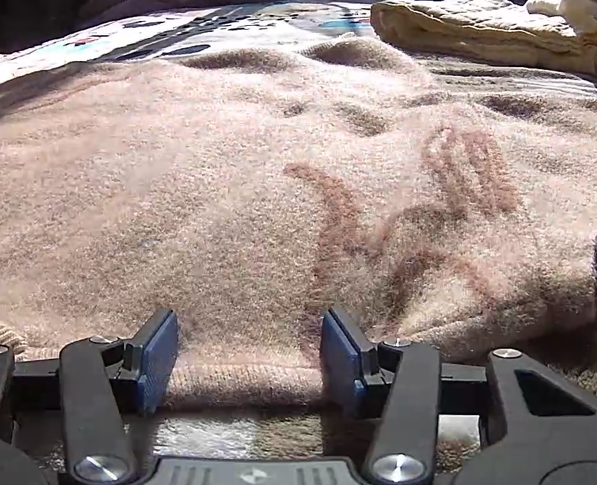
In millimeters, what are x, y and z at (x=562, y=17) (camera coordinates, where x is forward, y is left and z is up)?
(467, -298, 240)

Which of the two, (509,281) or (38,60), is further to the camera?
(38,60)

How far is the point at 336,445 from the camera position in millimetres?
109

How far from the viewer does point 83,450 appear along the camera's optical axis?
0.202 feet

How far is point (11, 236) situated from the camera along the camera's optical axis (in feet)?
0.622

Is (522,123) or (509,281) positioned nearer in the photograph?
(509,281)

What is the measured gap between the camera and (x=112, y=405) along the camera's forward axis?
7.4 centimetres

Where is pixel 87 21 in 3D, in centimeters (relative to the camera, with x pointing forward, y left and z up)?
(161.6, 76.2, 80.5)

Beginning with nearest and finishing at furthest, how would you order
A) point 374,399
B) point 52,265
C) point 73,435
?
point 73,435
point 374,399
point 52,265

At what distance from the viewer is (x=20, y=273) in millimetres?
169

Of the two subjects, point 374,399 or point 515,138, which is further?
point 515,138

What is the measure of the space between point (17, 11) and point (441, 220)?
2.237m

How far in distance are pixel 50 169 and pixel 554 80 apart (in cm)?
39.4

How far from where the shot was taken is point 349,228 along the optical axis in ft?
0.602

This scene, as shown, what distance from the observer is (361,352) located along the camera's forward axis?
0.335ft

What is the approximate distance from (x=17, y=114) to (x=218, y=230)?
0.247 meters

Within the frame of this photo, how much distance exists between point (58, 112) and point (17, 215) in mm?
155

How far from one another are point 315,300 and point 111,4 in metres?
1.789

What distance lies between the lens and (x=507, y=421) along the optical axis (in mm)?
69

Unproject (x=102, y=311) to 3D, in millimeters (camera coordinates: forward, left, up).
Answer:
(142, 58, -21)

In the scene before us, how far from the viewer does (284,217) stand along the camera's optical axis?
193 mm

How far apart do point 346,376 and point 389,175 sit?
0.429 ft

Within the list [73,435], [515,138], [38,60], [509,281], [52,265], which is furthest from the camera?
[38,60]
